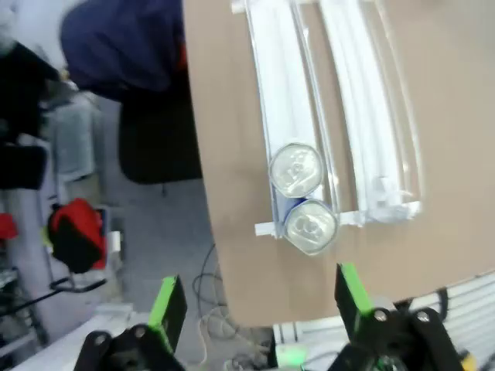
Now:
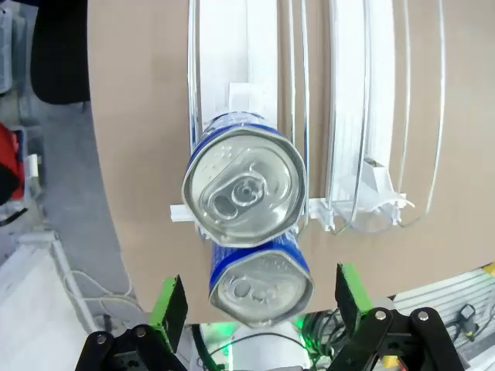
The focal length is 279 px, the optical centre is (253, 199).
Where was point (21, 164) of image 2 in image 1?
[104, 238]
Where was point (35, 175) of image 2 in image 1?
[117, 249]
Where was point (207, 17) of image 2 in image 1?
[268, 104]
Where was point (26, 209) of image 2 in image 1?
[106, 281]
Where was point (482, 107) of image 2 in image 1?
[466, 124]
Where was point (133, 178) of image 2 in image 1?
[229, 207]
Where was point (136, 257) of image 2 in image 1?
[229, 266]
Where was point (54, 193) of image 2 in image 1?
[134, 268]
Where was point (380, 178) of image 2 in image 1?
[387, 184]
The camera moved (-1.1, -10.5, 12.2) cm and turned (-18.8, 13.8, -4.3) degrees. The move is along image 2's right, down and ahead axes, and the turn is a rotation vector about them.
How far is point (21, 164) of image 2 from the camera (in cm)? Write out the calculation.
Match in image 1: (104, 238)
Lens distortion: too large to triangulate
Depth by eye ~ 91.5 cm
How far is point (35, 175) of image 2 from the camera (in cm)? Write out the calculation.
Match in image 1: (117, 249)
Lens distortion: too large to triangulate
Depth by eye ~ 100.7 cm
